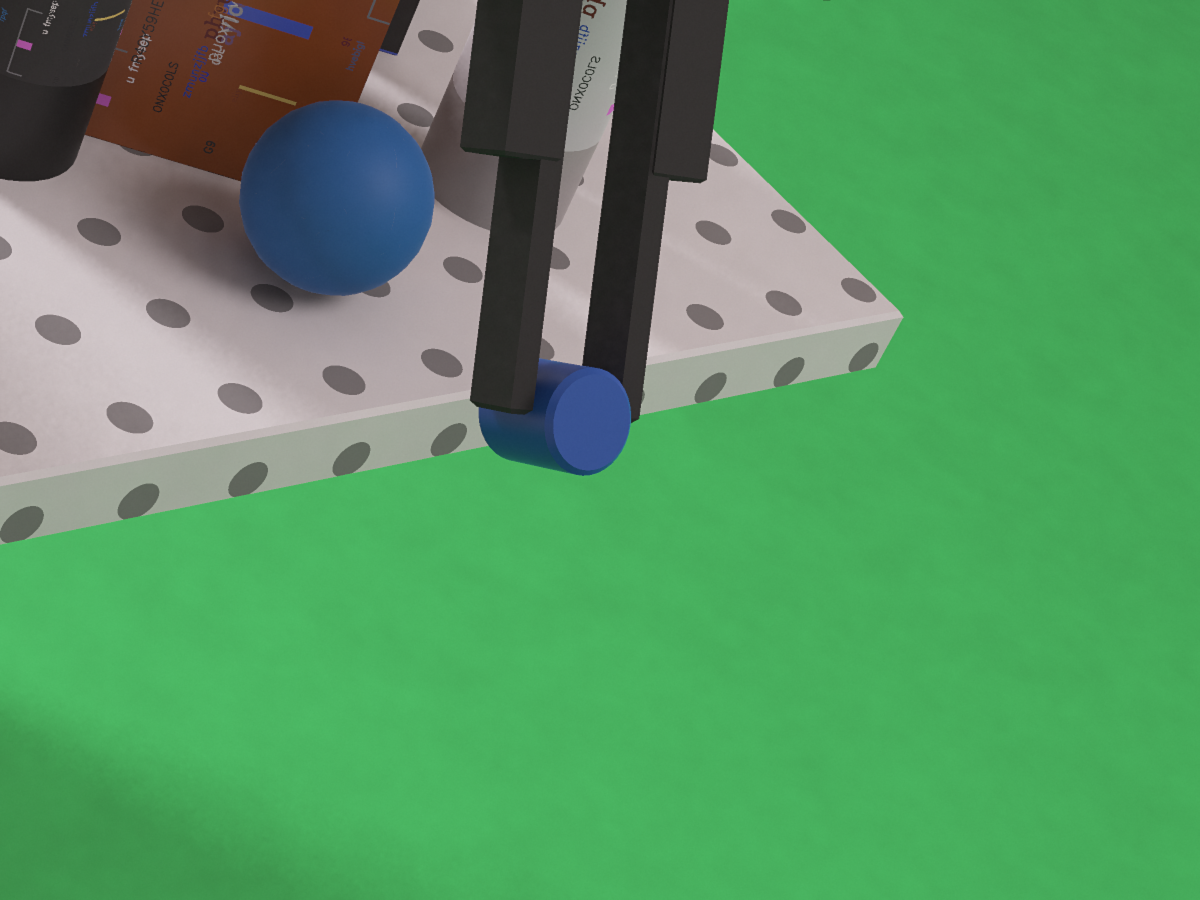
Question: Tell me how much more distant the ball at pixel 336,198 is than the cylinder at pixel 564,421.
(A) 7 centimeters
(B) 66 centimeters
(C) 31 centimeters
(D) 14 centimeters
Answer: C

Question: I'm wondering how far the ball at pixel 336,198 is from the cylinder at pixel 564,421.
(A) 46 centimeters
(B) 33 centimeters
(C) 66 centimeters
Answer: B

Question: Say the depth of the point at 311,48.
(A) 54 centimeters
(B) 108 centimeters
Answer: B

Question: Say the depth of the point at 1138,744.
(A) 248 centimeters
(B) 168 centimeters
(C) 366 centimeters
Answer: A

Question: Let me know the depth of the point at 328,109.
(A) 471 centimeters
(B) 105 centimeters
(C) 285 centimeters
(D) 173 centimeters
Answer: B

